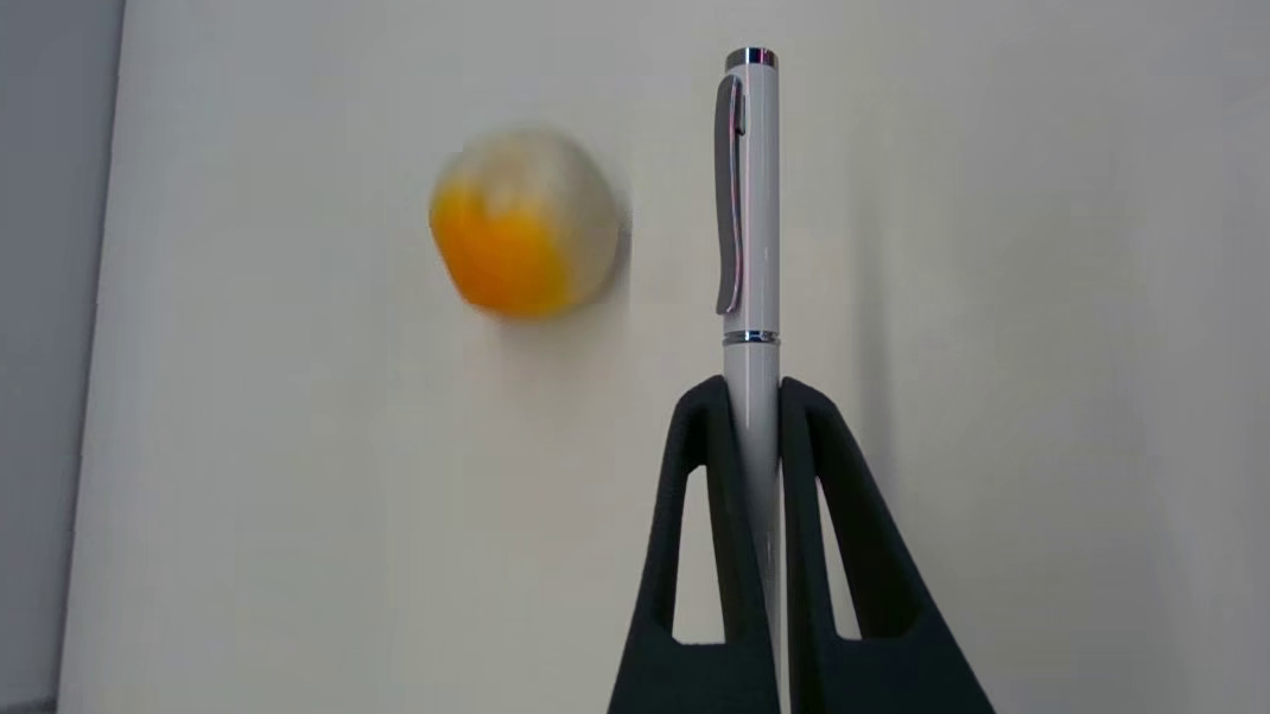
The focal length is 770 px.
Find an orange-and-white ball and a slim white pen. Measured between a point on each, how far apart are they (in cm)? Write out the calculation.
Orange-and-white ball: pixel (525, 223), depth ~ 23.4 cm
Slim white pen: pixel (745, 203), depth ~ 12.4 cm
Offset in the image plane ~ 6.7 cm
Depth offset = 23.4 - 12.4 = 11.0 cm
Distance = sqrt(offset in the image plane**2 + depth offset**2) = sqrt(6.7**2 + 11.0**2) = 12.9 cm
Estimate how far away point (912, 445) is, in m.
0.238
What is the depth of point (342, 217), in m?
0.306
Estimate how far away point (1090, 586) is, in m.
0.221
